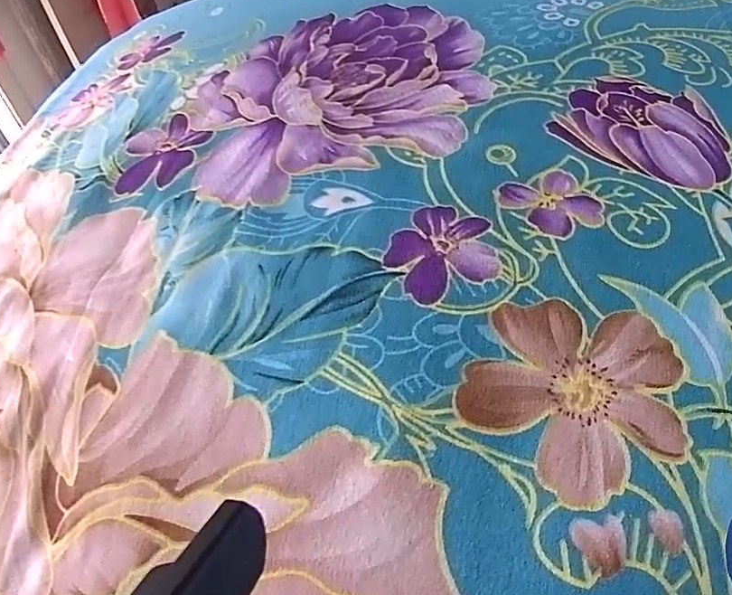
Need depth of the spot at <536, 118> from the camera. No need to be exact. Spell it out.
twenty-six centimetres

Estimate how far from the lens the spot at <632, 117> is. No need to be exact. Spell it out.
twenty-five centimetres

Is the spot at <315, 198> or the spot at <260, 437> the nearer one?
the spot at <260, 437>

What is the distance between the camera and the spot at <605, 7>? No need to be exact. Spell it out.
thirty-two centimetres

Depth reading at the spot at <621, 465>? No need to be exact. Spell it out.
fifteen centimetres

